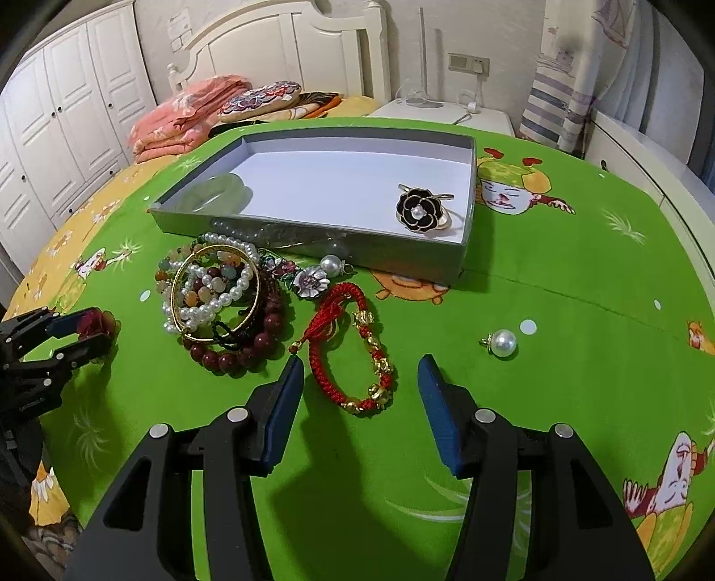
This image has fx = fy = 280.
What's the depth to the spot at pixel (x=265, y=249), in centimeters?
About 18.8 cm
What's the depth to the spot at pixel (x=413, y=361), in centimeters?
About 13.1 cm
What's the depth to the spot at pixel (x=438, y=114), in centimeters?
About 81.6 cm
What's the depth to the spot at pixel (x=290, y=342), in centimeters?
About 14.4 cm
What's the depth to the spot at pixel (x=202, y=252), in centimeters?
About 16.8 cm
